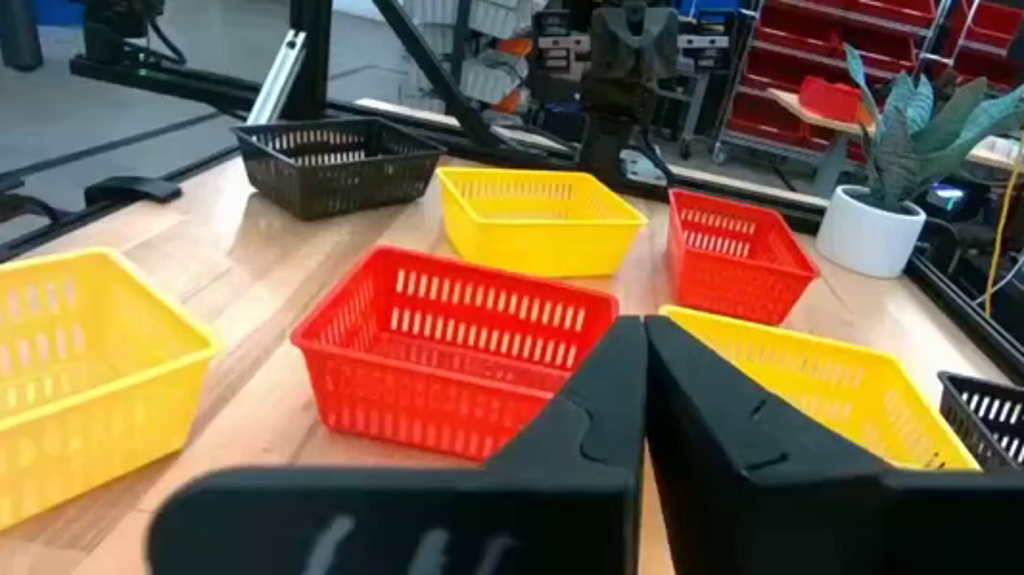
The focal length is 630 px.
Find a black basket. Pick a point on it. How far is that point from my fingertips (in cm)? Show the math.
Where the fingertips would meet: at (643, 341), depth ≈ 10.9 cm
Black basket: at (340, 165), depth ≈ 50.5 cm
Ahead = object depth - fingertip depth = 50.5 - 10.9 = 39.6 cm
Right of the fingertips ≈ -20.5 cm
Down from the fingertips ≈ -7.3 cm
Distance = √(ahead² + right² + down²) = √(39.6² + (-20.5)² + (-7.3)²) = 45.2 cm
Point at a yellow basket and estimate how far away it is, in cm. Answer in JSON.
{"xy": [89, 355], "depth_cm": 30.8}
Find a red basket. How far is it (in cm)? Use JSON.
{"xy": [443, 342], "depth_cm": 38.3}
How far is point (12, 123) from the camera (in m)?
2.575
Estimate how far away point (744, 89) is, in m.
3.902
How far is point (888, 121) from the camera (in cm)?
64.0
